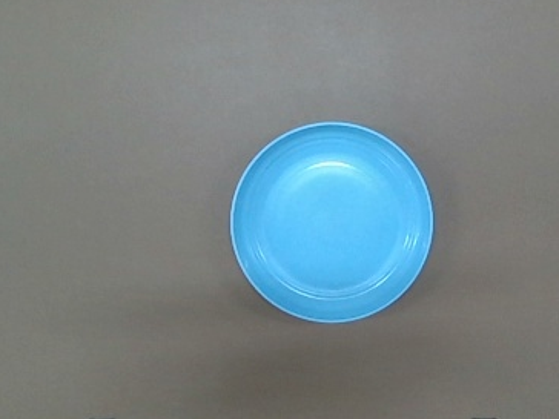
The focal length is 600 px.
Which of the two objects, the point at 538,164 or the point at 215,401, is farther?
the point at 215,401

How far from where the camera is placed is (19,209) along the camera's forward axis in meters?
0.618

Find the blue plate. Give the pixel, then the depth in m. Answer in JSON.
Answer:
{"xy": [332, 221], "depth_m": 0.596}

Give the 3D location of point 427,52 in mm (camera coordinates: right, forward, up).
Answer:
(147, 580, 156)

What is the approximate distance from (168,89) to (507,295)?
40.3 centimetres

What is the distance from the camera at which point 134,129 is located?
0.604 m

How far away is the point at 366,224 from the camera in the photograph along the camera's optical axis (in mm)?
594

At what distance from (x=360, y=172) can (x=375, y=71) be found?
10.2 cm

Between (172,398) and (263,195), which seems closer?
(263,195)

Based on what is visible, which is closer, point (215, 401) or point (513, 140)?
point (513, 140)

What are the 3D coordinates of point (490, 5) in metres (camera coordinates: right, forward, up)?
(0.209, 0.572, 0.203)

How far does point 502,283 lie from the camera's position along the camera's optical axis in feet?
1.966

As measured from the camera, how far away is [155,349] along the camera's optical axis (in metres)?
0.626

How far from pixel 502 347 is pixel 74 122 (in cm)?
49.4

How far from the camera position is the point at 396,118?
588 millimetres

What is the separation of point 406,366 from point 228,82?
34.3 cm

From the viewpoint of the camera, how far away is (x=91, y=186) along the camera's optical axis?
61.2cm

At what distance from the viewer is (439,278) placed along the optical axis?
60.2 cm
